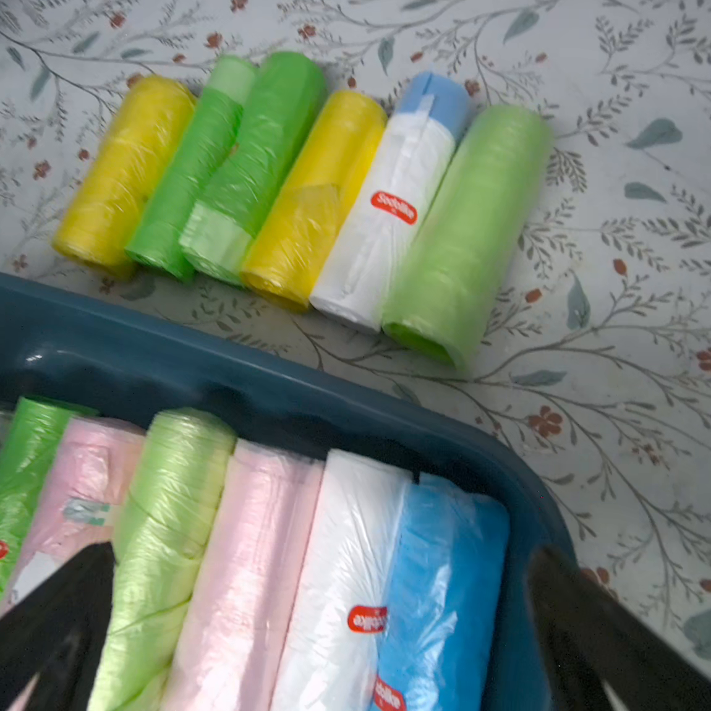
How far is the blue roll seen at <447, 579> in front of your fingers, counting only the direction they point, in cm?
Still 5 centimetres.

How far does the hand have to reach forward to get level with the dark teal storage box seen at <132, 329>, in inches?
Still 5 inches.

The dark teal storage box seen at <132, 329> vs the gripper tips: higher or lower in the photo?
In the photo, the dark teal storage box seen at <132, 329> appears higher than the gripper tips.

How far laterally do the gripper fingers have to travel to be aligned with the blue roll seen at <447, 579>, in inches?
Close to 2 inches right.

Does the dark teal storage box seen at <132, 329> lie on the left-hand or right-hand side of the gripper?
Pretty sure it's left.

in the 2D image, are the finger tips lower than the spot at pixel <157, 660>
No.

